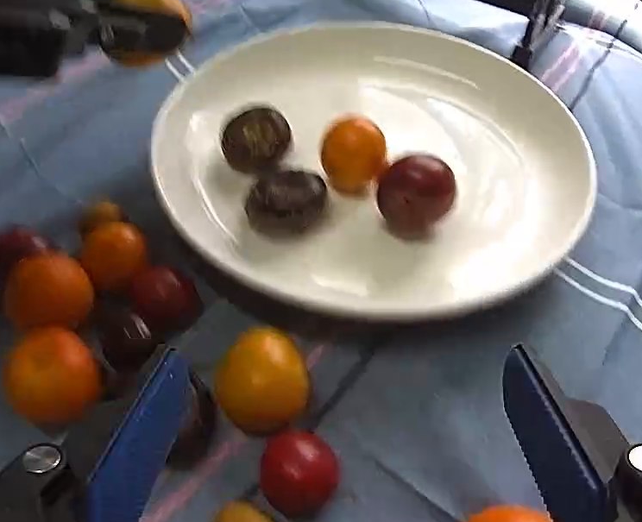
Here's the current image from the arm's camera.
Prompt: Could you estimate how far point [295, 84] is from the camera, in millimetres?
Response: 358 millimetres

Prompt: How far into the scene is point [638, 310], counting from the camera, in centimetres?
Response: 24.7 centimetres

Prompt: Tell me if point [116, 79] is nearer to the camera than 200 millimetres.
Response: no

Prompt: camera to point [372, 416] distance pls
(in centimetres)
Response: 21.6 centimetres

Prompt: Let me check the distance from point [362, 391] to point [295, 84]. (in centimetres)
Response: 22.7 centimetres

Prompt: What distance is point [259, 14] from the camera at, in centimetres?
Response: 43.6 centimetres

